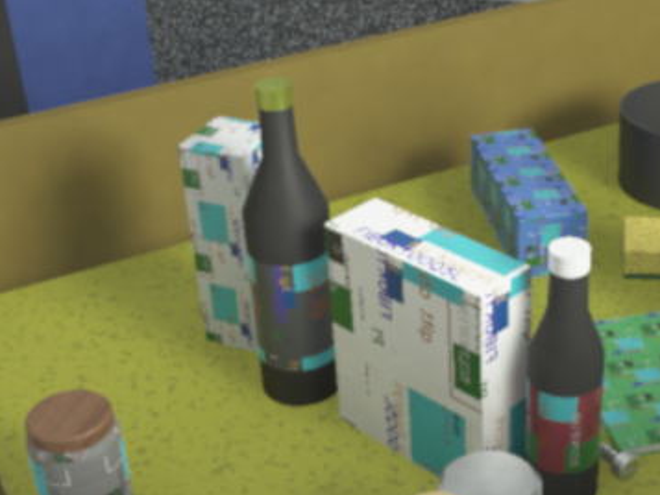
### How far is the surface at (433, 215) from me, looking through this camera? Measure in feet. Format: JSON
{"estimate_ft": 4.9}

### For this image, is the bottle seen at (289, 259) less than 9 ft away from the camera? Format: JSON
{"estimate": true}

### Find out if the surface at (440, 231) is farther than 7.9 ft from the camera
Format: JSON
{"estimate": false}

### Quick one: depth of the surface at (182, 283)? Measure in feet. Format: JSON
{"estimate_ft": 4.6}

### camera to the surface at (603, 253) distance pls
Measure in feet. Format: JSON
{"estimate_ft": 4.5}

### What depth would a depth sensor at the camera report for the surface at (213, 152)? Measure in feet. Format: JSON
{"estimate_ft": 3.8}

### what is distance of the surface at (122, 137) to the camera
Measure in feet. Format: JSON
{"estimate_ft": 4.7}

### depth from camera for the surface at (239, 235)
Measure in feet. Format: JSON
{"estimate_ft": 4.0}

